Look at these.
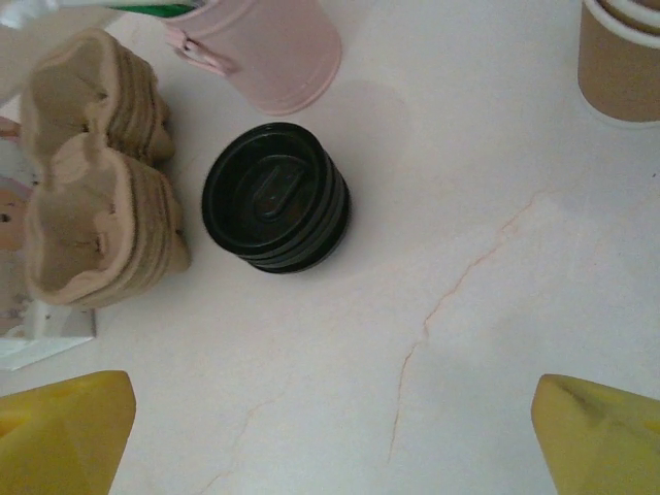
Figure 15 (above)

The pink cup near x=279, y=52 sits 0.271 metres from the camera.
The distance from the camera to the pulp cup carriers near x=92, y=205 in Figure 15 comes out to 0.320 metres.
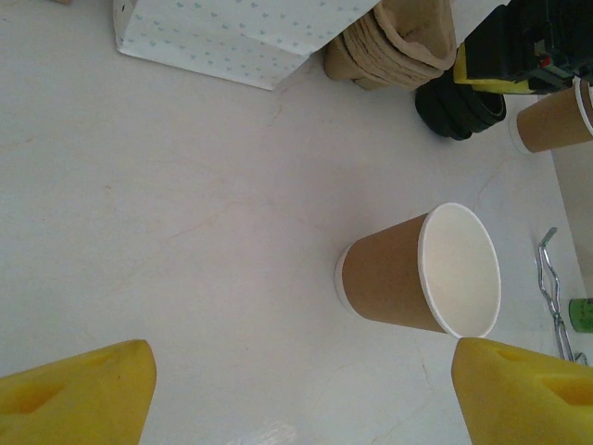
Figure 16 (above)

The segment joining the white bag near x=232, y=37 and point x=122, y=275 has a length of 0.152 metres.
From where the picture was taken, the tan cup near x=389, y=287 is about 0.231 metres away.
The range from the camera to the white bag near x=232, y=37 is 0.217 metres.
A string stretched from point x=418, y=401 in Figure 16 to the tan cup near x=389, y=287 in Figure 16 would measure 0.147 metres.
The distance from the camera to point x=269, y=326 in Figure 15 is 0.296 metres.
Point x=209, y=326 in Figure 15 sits 0.317 metres from the camera.
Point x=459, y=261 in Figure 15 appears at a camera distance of 0.252 metres.
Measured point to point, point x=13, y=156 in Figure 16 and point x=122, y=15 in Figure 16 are 0.097 metres apart.
